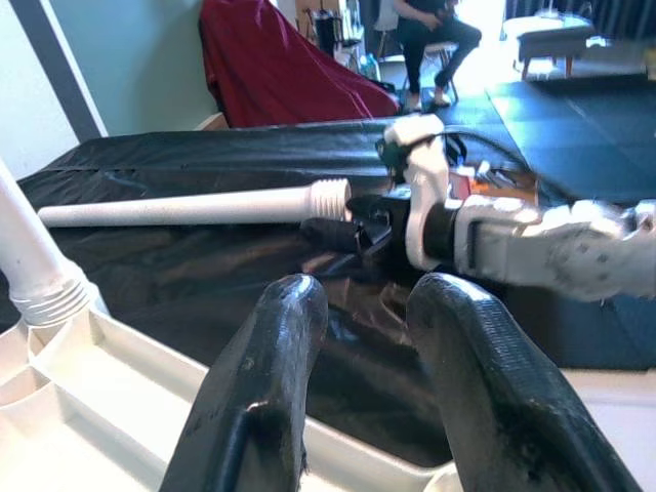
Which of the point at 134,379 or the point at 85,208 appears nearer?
the point at 134,379

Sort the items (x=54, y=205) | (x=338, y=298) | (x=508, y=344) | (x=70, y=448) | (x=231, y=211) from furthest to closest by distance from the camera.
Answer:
(x=54, y=205) > (x=231, y=211) > (x=338, y=298) > (x=70, y=448) > (x=508, y=344)

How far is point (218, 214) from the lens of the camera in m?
0.52

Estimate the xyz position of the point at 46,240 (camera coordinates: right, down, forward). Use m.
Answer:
(-0.229, -0.004, 0.325)

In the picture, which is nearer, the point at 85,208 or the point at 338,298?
the point at 338,298

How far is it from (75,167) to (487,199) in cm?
81.9

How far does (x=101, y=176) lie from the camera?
0.76 metres

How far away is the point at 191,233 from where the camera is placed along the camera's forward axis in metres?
0.54

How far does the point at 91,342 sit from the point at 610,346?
0.44 meters

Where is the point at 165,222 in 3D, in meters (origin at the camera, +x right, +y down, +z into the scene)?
(-0.222, -0.029, 0.543)

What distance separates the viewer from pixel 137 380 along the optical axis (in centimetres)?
31.2

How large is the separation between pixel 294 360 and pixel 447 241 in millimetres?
286

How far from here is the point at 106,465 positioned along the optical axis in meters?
0.26

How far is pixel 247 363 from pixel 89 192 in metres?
0.78

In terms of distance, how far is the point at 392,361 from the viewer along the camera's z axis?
0.32 m

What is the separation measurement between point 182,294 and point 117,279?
0.10 m

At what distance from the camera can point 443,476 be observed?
7.80 inches

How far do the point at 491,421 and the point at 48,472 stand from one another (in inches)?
12.31

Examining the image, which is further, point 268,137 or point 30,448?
point 268,137

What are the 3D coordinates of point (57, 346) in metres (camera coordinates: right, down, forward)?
(-0.214, 0.079, 0.315)

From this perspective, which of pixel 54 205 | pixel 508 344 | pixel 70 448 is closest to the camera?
pixel 508 344

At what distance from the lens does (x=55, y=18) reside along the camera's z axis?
1.05 metres

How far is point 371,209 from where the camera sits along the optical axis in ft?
1.26
